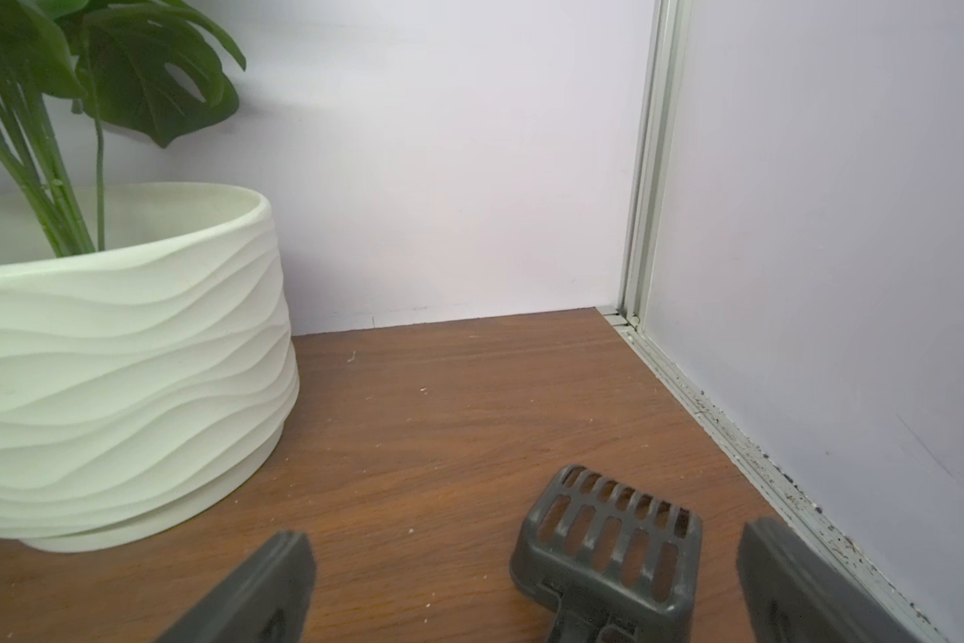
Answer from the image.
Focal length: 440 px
Relative to the gripper, how far over to the left or right is the white plant pot @ (82, 390)?
=> 0.218 m left
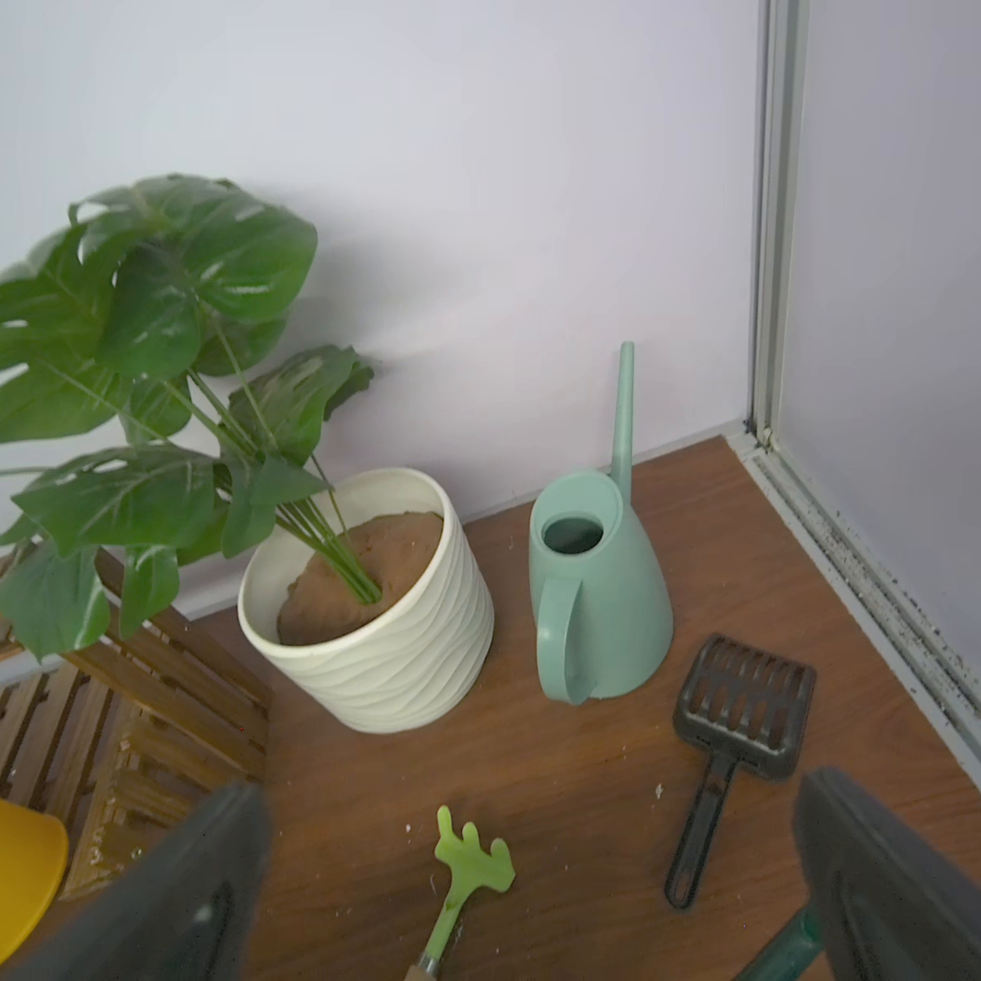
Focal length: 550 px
Relative to the gripper, how far over to the left or right is the white plant pot @ (386, 676)?
=> 0.106 m left
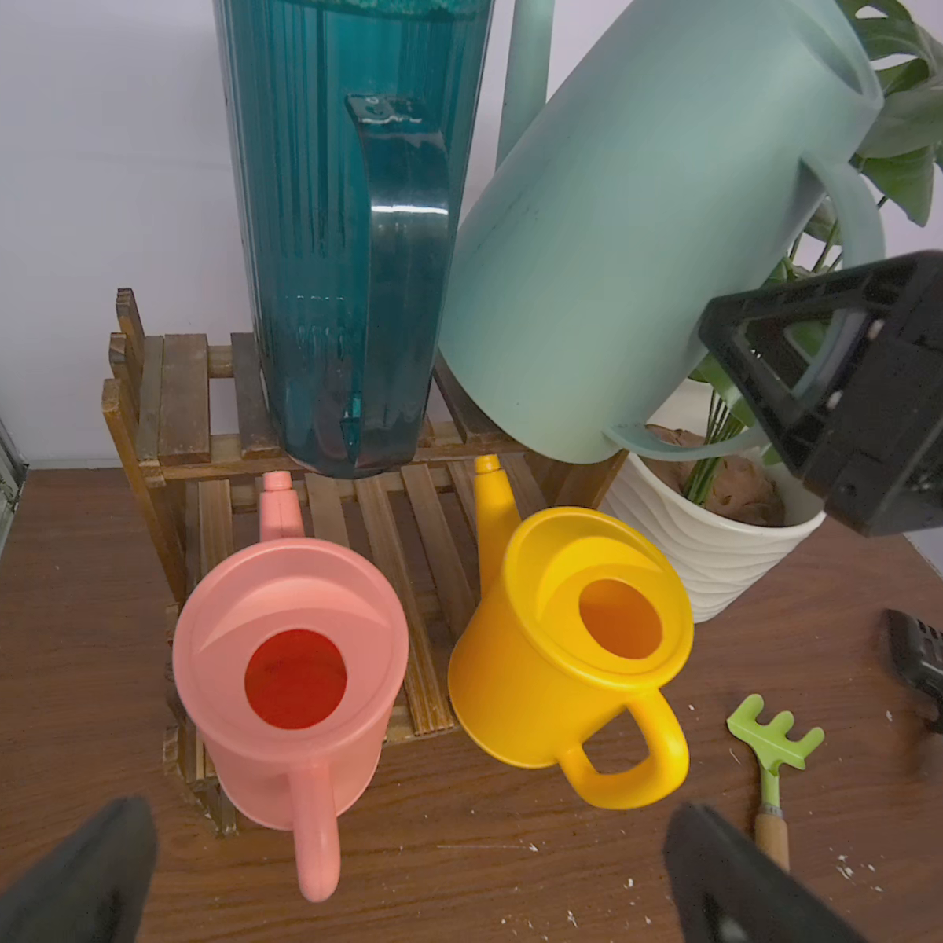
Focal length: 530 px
Relative to the gripper, how far over to the left or right is the yellow can @ (573, 646)?
=> 0.077 m right
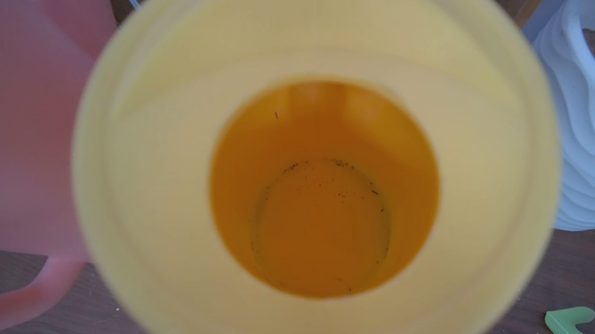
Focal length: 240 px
Relative to the gripper, how far over to the left or right is the white plant pot @ (587, 132)?
=> 0.205 m right
